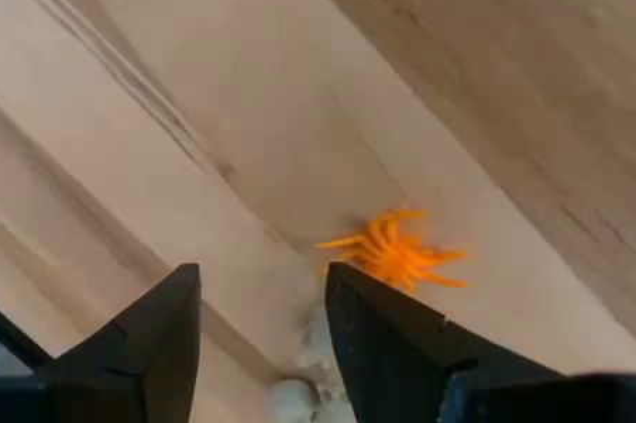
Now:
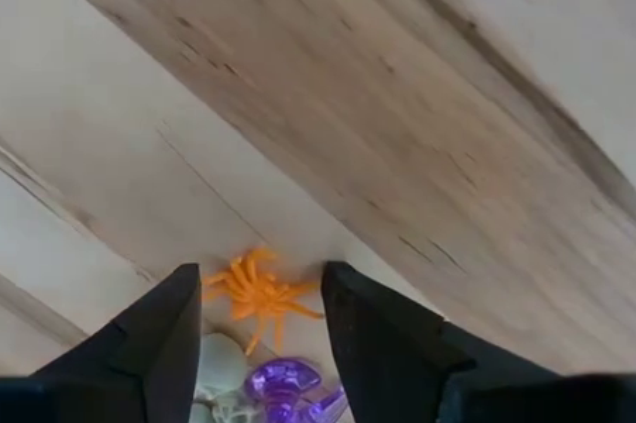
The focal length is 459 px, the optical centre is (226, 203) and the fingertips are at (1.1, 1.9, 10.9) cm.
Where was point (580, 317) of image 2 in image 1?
out of view
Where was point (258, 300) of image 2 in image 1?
[394, 264]
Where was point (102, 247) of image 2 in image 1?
[235, 201]
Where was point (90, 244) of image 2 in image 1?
[224, 198]
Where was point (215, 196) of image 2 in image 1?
[370, 154]
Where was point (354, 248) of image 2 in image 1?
[509, 218]
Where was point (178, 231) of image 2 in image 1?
[322, 190]
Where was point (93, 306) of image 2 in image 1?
[216, 262]
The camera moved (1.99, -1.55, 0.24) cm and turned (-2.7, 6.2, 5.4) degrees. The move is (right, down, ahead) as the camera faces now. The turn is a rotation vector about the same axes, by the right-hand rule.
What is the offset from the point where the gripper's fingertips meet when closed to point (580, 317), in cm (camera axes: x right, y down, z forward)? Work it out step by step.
Match in image 1: out of view, so can't triangulate
Depth by eye ~ 9.3 cm
Right of the camera = (x - centre x) * depth / focal length = (580 - 226) * 9.3 / 459 = 7.2 cm
Down from the camera = (y - centre y) * depth / focal length = (317 - 203) * 9.3 / 459 = 2.3 cm
Offset = (right, down, depth) - fingertips = (7.2, 2.3, 9.3) - (1.1, 1.9, 10.9) = (6.1, 0.4, -1.6) cm
Between the fingers? no
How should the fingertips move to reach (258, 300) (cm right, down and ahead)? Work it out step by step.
Match in image 1: (394, 264)
Lens distortion: small
With the camera's turn undone = (394, 264) rotated by (2.7, -6.2, -5.4) degrees = (343, 227)
Disparity in x = 343 - 258 = 85 px
Pixels from centre = 343 - 226 = 117 px
Depth = (focal length * move right - pixels from centre * move ahead) / disparity = (459 * 1.99 - 117 * 0.24) / 85 = (913.41 - 28.08) / 85 = 885.33 / 85 = 10.4 cm
Right of the camera = (x - centre x) * depth / focal length = (258 - 226) * 10.4 / 459 = 0.7 cm
Down from the camera = (y - centre y) * depth / focal length = (300 - 203) * 10.4 / 459 = 2.2 cm
Offset = (right, down, depth) - fingertips = (0.7, 2.2, 10.4) - (1.1, 1.9, 10.9) = (-0.4, 0.3, -0.5) cm
Between the fingers? yes
